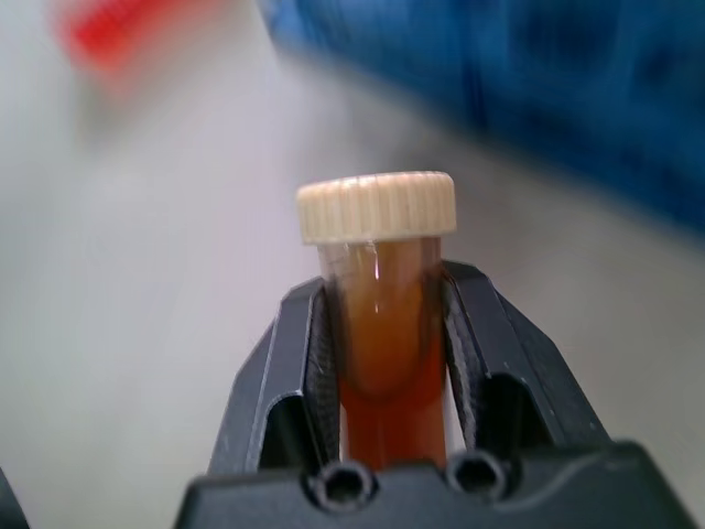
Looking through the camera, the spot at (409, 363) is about 9 centimetres away.
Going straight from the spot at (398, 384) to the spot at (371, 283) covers 2 centimetres.
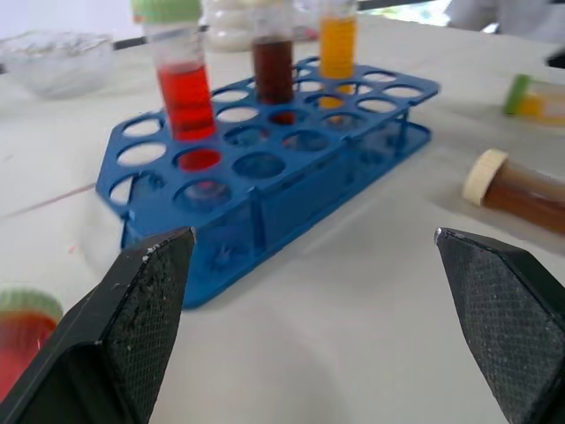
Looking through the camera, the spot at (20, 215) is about 23 centimetres away.
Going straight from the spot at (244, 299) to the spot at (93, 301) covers 11 centimetres.
